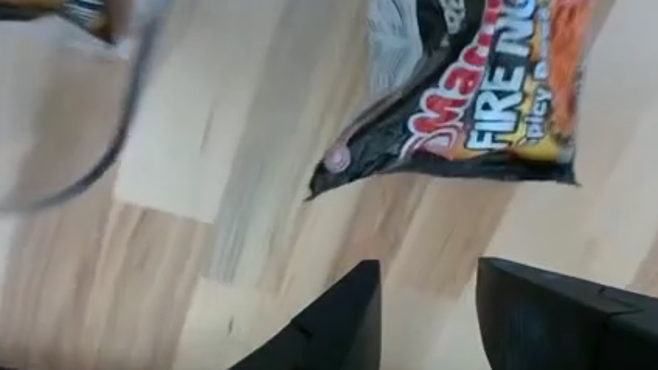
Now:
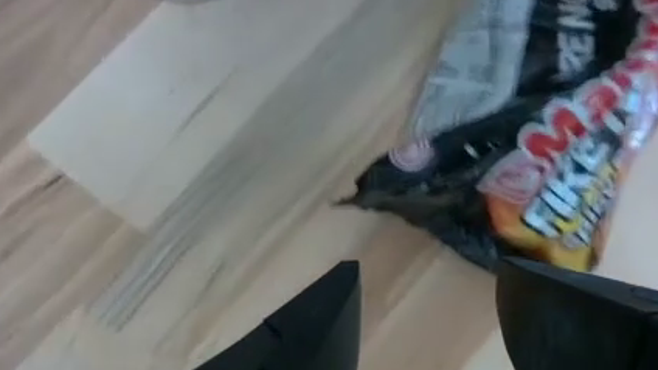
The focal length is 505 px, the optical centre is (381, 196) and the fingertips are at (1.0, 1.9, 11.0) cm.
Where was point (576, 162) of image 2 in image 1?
[496, 91]
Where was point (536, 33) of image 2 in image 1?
out of view
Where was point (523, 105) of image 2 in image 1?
[423, 72]
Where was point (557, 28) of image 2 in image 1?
out of view
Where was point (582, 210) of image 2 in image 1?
[524, 119]
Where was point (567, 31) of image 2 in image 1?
out of view
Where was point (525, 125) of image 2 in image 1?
[423, 94]
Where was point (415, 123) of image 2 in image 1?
[369, 83]
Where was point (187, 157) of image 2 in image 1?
[215, 166]
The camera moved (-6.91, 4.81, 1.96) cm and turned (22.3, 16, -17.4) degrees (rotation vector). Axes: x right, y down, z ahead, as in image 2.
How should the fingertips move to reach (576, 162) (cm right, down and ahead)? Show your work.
Same point in image 1: (496, 91)
Lens distortion: small
With the camera's turn undone = (496, 91) rotated by (-22.3, -16, 17.4) degrees = (349, 306)
Parallax in x = 349 - 576 = -227 px
Pixels from centre = 349 - 381 = -32 px
Depth = (focal length * move right - pixels from centre * move ahead) / parallax = (505 * (-6.91) - (-32) * 1.96) / (-227) = (-3489.55 - (-62.72)) / (-227) = -3426.83 / (-227) = 15.1 cm
Right of the camera = (x - centre x) * depth / focal length = (576 - 381) * 15.1 / 505 = 5.8 cm
Down from the camera = (y - centre y) * depth / focal length = (162 - 196) * 15.1 / 505 = -1.0 cm
Offset = (right, down, depth) - fingertips = (5.8, -1.0, 15.1) - (1.0, 1.9, 11.0) = (4.8, -2.9, 4.1) cm
Between the fingers? no
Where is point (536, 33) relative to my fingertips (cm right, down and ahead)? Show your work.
Same point in image 1: out of view, so can't triangulate
Depth by eye ~ 15.8 cm
Right of the camera = (x - centre x) * depth / focal length = (536 - 381) * 15.8 / 505 = 4.8 cm
Down from the camera = (y - centre y) * depth / focal length = (33 - 196) * 15.8 / 505 = -5.1 cm
Offset = (right, down, depth) - fingertips = (4.8, -5.1, 15.8) - (1.0, 1.9, 11.0) = (3.8, -7.0, 4.8) cm
Between the fingers? no
